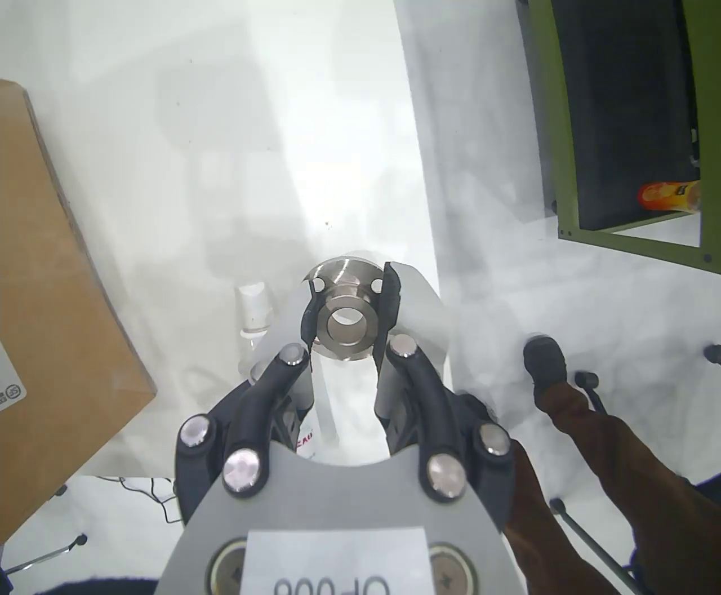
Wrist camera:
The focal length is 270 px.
<question>Out of the surface at (623, 408) and the surface at (145, 238), which one is the farther away? Reply in plain English.</question>
<answer>The surface at (623, 408) is the more distant one.</answer>
<question>Estimate the real-world distance between the small white-capped bottle near (253, 305) and the surface at (145, 238). Reply in plain English.</question>
<answer>Close to 8.2 cm.</answer>
<question>Depth of the surface at (302, 310) from the viewer? Reply in plain English.</question>
<answer>The depth is 10.7 cm.</answer>
<question>What depth does the camera see the small white-capped bottle near (253, 305) at? Reply in plain English.</question>
<answer>Around 17.7 cm.</answer>
<question>Length of the straight line joining the surface at (268, 63) and the surface at (547, 340)? Reply in plain English.</question>
<answer>Around 93.8 cm.</answer>
<question>Give me the range from the camera to the surface at (78, 244). Reply in plain English.</question>
<answer>Looks like 17.7 cm.</answer>
<question>closer to camera: the surface at (268, 63) or the surface at (593, 499)? Reply in plain English.</question>
<answer>Closer: the surface at (268, 63)</answer>
